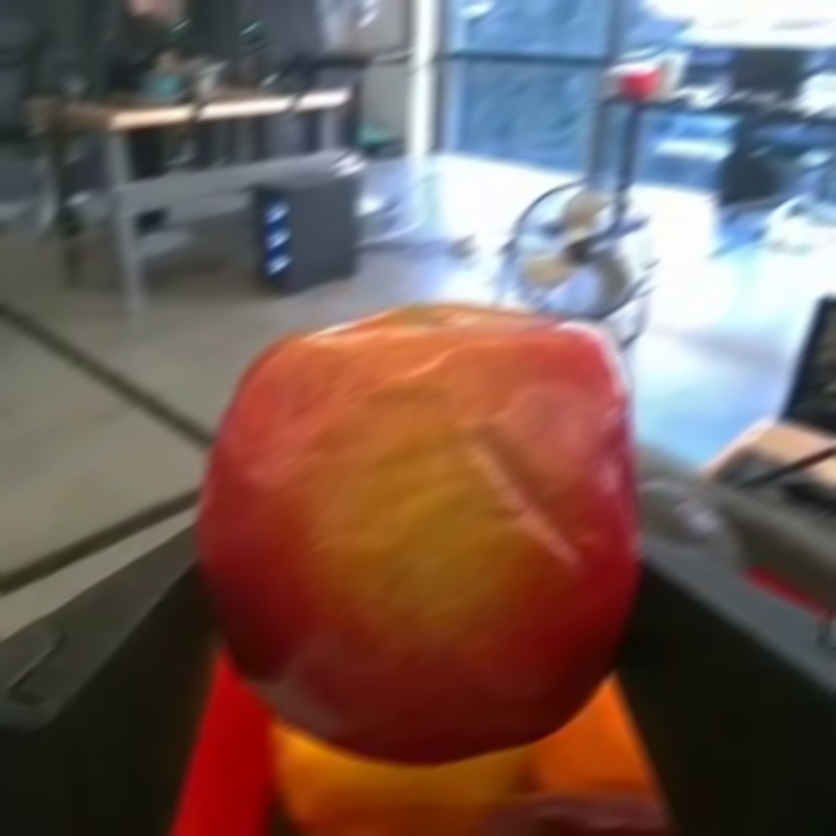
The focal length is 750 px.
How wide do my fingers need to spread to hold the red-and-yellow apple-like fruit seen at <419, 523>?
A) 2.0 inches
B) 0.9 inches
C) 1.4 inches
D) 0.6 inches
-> A
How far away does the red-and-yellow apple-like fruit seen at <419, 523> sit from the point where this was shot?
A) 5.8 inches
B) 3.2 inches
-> B
